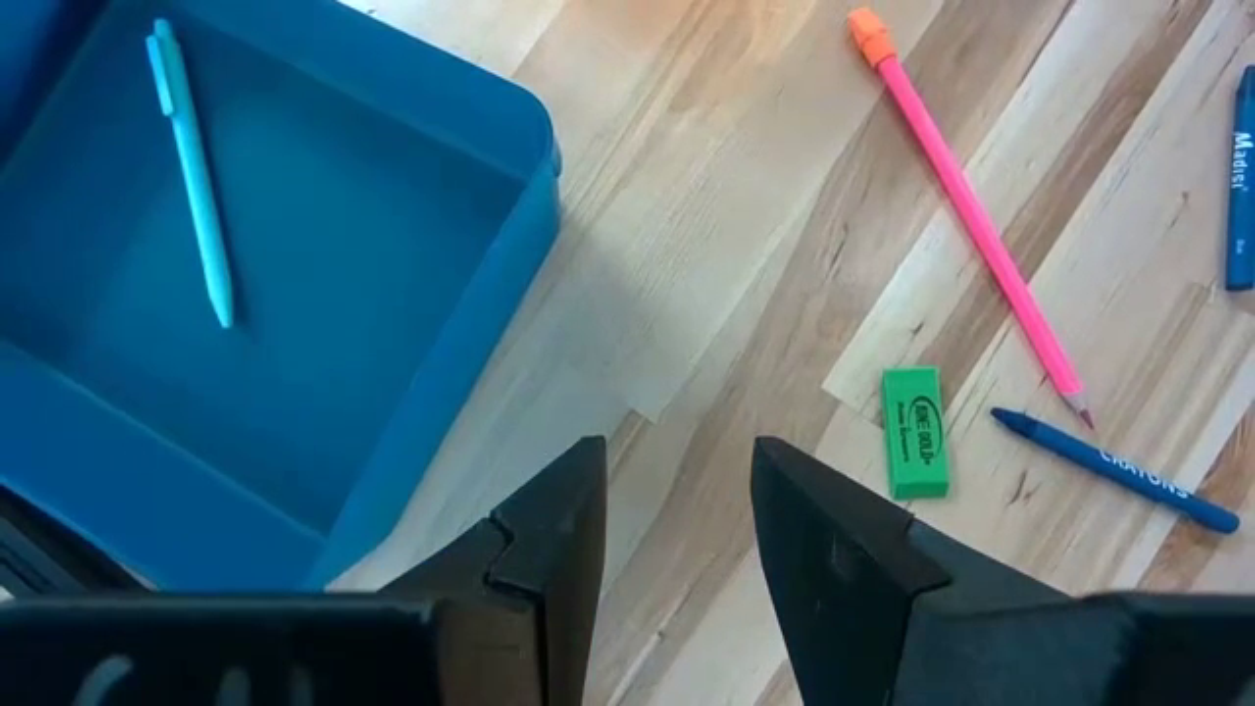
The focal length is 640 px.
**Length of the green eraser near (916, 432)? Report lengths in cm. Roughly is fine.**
Lengthwise, the green eraser near (916, 432) comes in at around 5 centimetres.

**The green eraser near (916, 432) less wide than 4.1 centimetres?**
Yep

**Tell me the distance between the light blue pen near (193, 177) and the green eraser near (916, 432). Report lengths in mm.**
The direct distance between the light blue pen near (193, 177) and the green eraser near (916, 432) works out to 308 millimetres.

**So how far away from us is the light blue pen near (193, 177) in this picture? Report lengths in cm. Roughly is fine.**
The distance between the lens and the light blue pen near (193, 177) is 26 centimetres.

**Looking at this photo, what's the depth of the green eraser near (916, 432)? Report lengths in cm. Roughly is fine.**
The green eraser near (916, 432) has a depth from the camera of 23 centimetres.

